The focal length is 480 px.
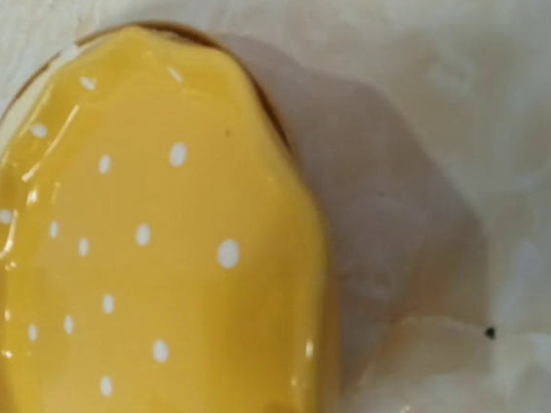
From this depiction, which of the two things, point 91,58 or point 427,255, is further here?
point 91,58

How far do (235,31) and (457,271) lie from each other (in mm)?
116

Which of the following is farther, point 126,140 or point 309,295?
point 126,140

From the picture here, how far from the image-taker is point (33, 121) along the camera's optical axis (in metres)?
0.184

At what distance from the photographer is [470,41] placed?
0.133 metres

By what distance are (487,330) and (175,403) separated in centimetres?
9.1

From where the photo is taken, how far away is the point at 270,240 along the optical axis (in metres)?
0.115

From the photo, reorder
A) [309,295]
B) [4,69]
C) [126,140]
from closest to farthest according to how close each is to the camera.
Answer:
[309,295] < [126,140] < [4,69]

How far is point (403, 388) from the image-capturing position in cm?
13.8

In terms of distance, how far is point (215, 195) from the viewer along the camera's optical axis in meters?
0.131

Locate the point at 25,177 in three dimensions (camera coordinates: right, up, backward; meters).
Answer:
(-0.109, 0.013, -0.195)

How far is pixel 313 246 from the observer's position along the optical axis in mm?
107

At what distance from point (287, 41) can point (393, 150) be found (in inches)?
2.18

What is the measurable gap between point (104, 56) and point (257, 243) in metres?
0.091

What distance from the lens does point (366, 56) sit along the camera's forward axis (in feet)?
0.489

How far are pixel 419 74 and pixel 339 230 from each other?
5.4cm

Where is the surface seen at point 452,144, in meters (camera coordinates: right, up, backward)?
(0.051, 0.018, -0.135)

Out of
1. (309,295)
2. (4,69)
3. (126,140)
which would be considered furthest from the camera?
(4,69)

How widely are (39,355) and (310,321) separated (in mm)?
134

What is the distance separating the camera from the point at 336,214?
152mm

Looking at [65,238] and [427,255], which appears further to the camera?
[65,238]

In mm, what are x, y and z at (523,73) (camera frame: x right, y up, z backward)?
(70, 38, -125)

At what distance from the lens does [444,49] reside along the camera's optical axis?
0.137 metres
